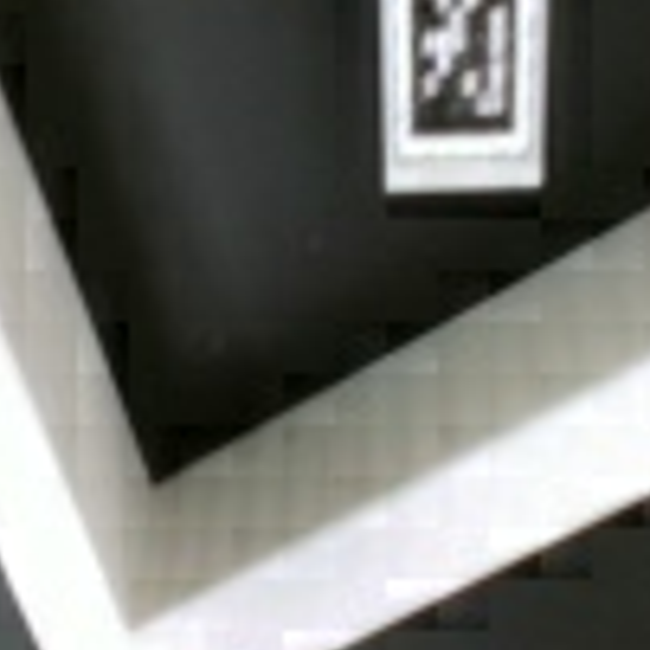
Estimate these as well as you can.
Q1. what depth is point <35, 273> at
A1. 0.229 m from the camera.

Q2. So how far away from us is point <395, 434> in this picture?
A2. 0.231 m or so.

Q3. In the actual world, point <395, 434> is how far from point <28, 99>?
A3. Roughly 0.091 m in a straight line.

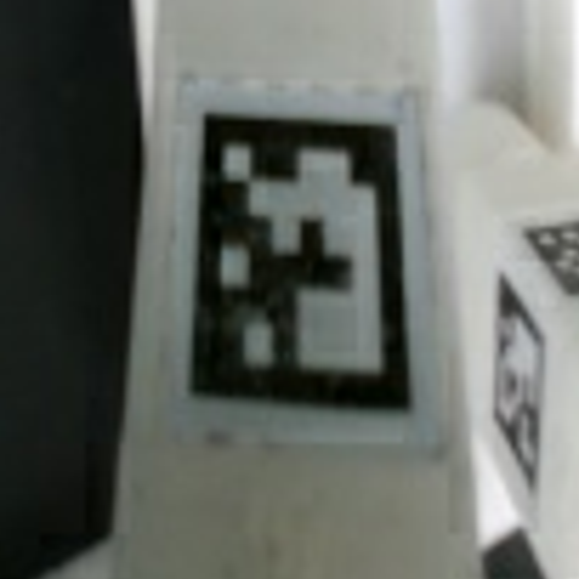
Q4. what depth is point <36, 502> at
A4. 0.238 m from the camera.

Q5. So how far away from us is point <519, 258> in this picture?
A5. 0.190 m or so.

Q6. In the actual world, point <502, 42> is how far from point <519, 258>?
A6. Roughly 0.057 m in a straight line.

